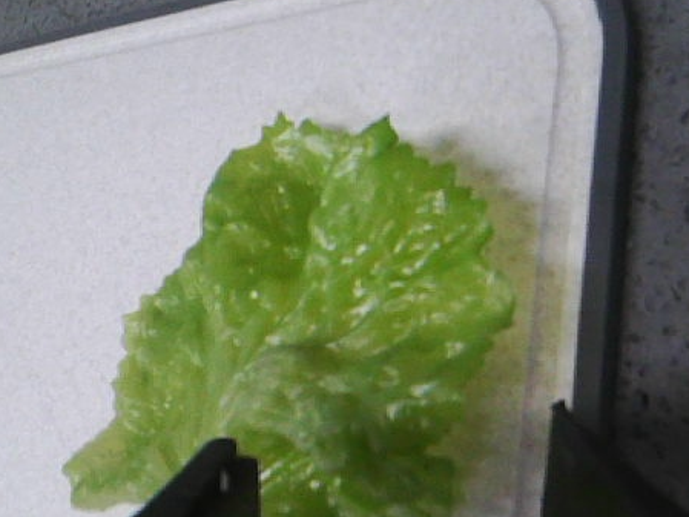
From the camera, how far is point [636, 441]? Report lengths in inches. Approximately 5.9 in.
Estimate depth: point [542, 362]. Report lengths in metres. Roughly 0.156 m from the viewpoint.
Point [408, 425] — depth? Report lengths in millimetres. 148 mm from the camera.
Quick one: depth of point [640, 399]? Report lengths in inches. Maybe 5.9 in.
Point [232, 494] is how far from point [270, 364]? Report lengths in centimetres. roughly 6.3 cm
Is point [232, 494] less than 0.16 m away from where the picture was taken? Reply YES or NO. YES
